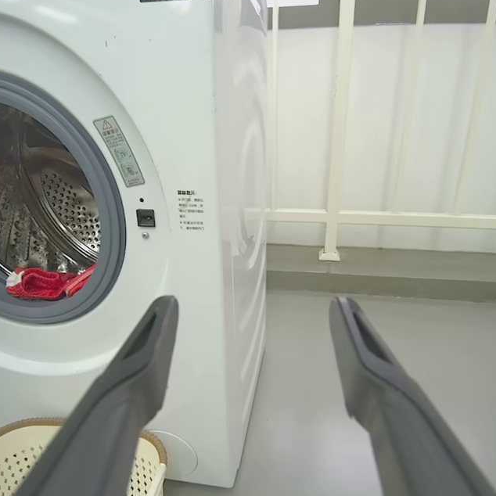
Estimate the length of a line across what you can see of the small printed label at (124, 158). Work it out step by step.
Actual span: about 8.0 cm
Opposite edges: (103, 118), (138, 184)
Span in the image = sqrt((138 - 103)^2 + (184 - 118)^2) = 75 px
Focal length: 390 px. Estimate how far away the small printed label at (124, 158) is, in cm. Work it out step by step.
Depth = focal length * actual span / span in the image = 390 * 8.0 / 75 = 41.6 cm
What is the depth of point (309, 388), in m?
0.879
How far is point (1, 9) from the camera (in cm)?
39.1
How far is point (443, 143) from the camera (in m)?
1.257
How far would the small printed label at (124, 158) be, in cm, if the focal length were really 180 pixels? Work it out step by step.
Depth = focal length * actual span / span in the image = 180 * 8.0 / 75 = 19.2 cm
